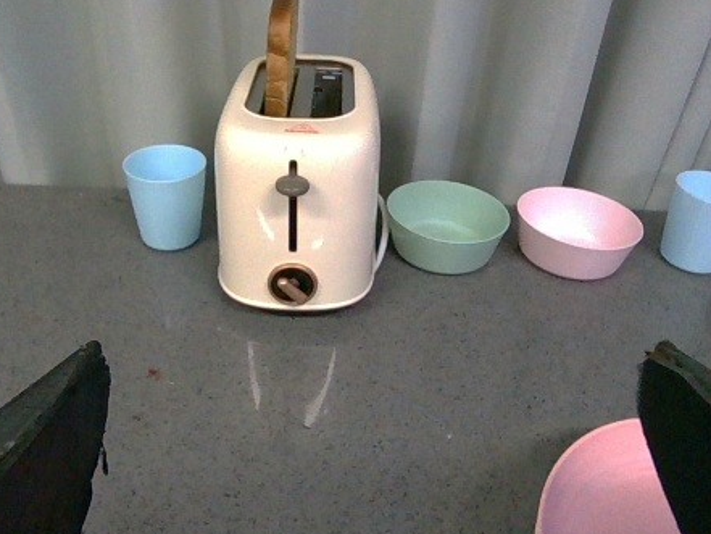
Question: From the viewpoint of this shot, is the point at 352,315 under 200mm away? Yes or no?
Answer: no

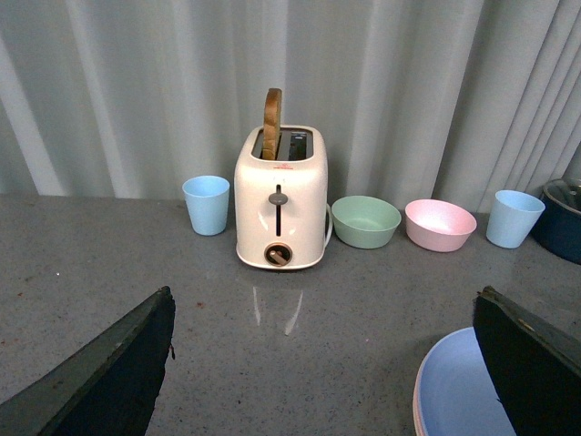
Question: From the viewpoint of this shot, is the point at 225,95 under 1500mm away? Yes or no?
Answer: yes

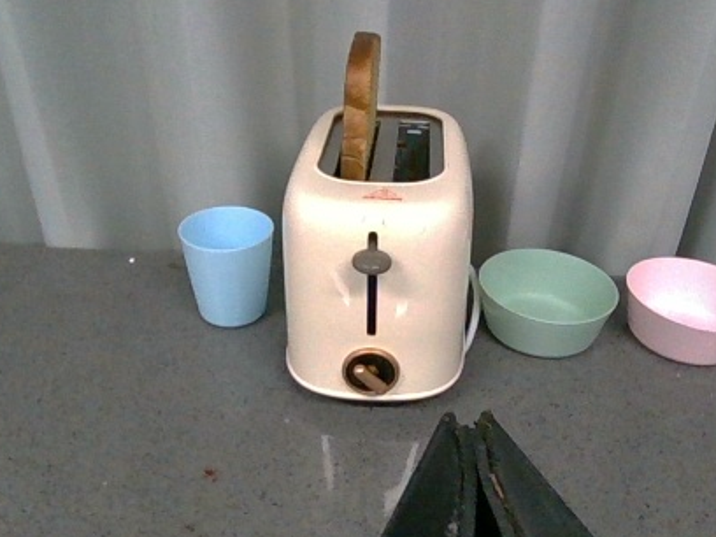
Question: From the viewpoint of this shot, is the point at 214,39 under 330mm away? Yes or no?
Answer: no

